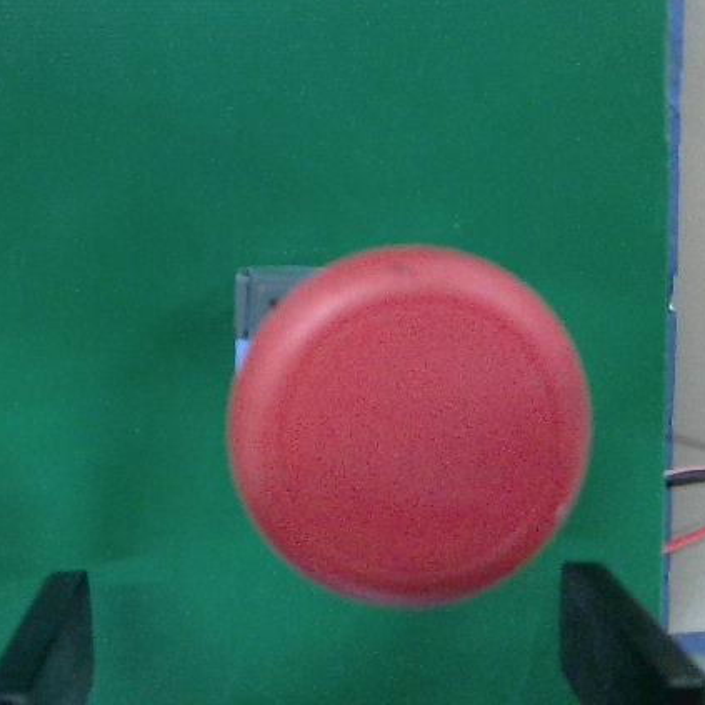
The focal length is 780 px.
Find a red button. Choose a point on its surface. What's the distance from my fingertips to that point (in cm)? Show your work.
Where the fingertips would meet: at (320, 584), depth ~ 16.0 cm
Red button: at (410, 397), depth ~ 13.1 cm
Ahead = object depth - fingertip depth = 13.1 - 16.0 = -2.9 cm
Right of the fingertips ~ 1.3 cm
Down from the fingertips ~ -4.2 cm
Straight-line distance = sqrt(ahead**2 + right**2 + down**2) = sqrt((-2.9)**2 + 1.3**2 + (-4.2)**2) = 5.3 cm
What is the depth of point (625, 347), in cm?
15.2
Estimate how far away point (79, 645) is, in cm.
13.7
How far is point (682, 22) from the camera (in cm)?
21.9
